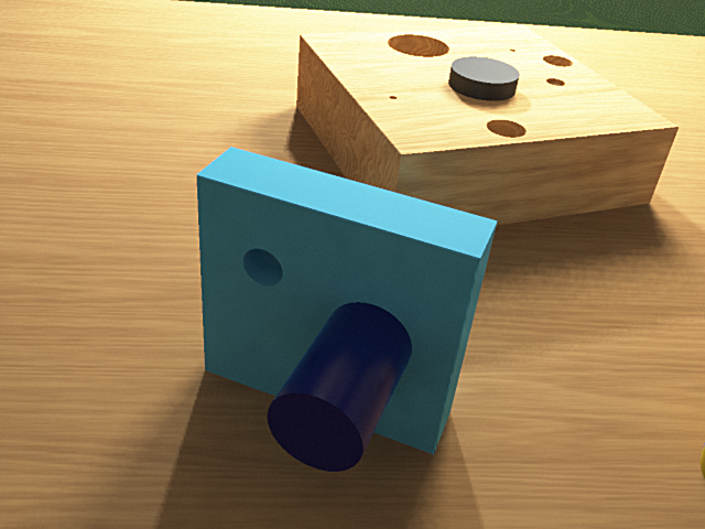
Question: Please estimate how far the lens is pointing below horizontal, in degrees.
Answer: 36

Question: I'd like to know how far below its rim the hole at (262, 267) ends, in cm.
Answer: 1.3

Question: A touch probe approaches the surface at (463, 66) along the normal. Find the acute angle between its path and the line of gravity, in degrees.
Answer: 0

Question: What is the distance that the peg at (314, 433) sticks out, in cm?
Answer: 5.1

